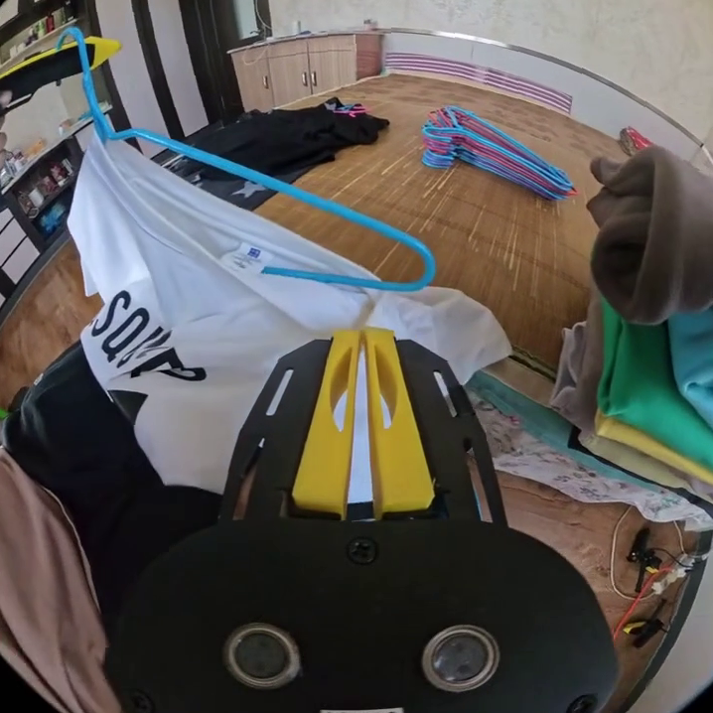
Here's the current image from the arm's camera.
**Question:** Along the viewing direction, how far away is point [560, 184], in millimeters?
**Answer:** 445mm

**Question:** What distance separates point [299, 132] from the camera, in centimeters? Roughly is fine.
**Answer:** 65cm

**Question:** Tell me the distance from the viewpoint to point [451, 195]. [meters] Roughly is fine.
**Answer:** 0.52m

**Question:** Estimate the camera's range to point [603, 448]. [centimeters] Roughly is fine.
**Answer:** 22cm

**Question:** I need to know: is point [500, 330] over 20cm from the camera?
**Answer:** yes

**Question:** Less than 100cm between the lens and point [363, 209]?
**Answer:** yes

